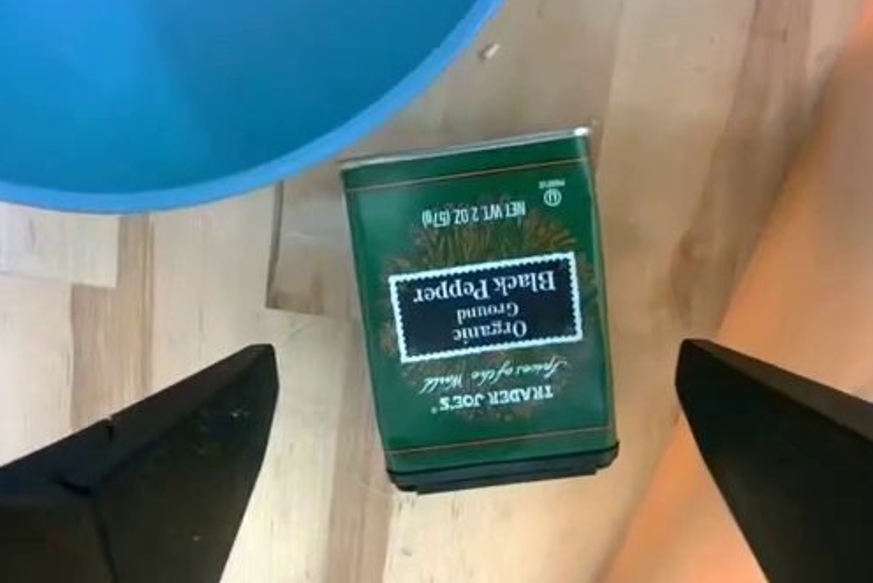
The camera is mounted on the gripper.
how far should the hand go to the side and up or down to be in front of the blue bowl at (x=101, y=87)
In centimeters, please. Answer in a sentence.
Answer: The alignment correction needed for the blue bowl at (x=101, y=87) in the end effector's frame is 9.1 centimeters to the left and 5.0 centimeters up.
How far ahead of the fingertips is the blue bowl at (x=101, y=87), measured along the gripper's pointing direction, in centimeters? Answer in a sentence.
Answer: Moving straight along its axis, the tool tip reaches the level of the blue bowl at (x=101, y=87) after 4.7 centimeters.
